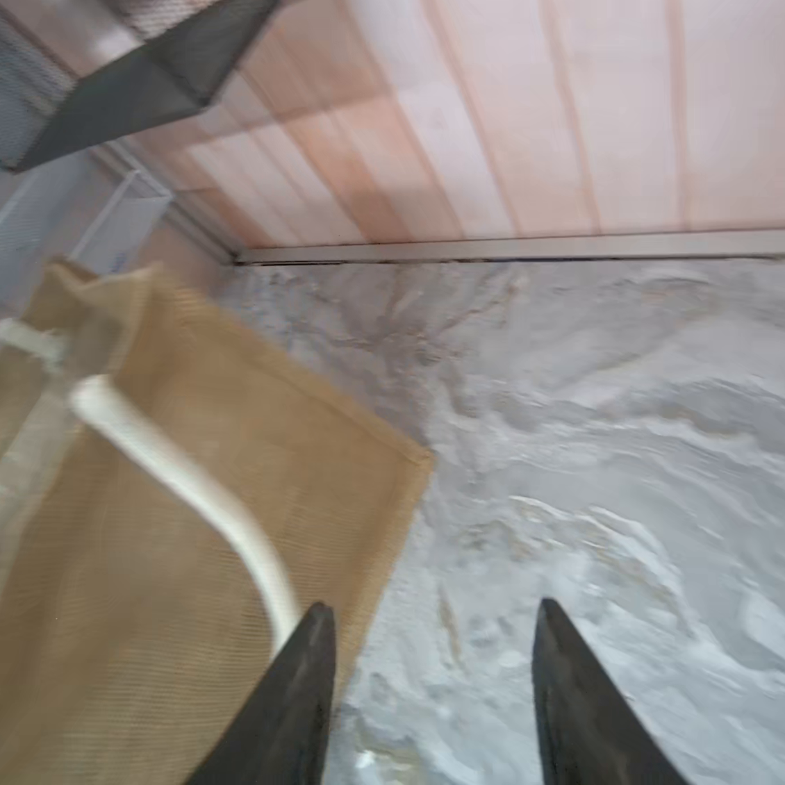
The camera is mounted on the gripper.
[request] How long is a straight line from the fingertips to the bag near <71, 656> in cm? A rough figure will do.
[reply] 21 centimetres
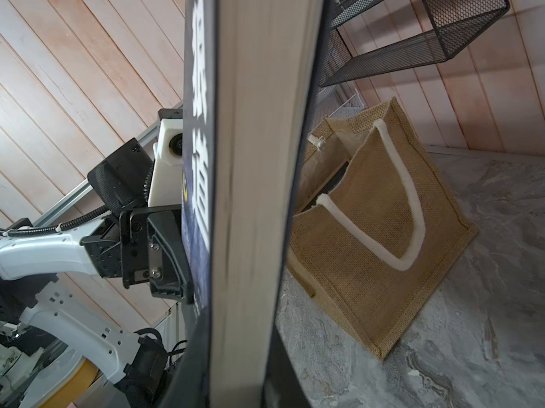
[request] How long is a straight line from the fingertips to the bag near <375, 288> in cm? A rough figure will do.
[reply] 35 centimetres
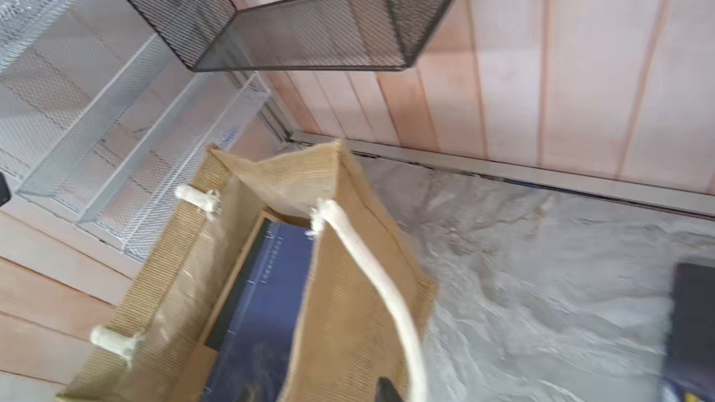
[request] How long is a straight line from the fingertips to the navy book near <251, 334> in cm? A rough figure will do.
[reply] 23 centimetres
